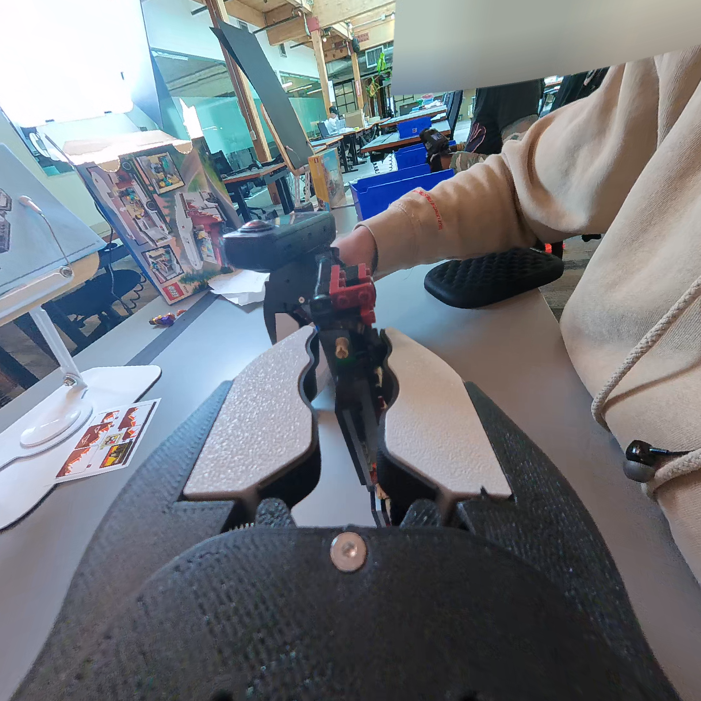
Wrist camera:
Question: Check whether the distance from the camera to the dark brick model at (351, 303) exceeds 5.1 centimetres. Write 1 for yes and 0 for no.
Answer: 1

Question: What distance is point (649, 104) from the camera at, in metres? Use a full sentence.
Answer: In this image, the depth of point (649, 104) is roughly 0.229 metres.

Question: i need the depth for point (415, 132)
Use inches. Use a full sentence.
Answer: Looking through the camera, point (415, 132) is about 103.1 inches away.

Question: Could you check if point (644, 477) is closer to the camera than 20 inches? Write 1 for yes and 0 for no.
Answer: 1

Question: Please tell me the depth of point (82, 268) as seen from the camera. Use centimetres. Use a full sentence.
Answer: Point (82, 268) has a depth from the camera of 36.7 centimetres.

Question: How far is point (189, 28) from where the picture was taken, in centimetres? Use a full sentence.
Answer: The camera is separated from point (189, 28) by 465.5 centimetres.

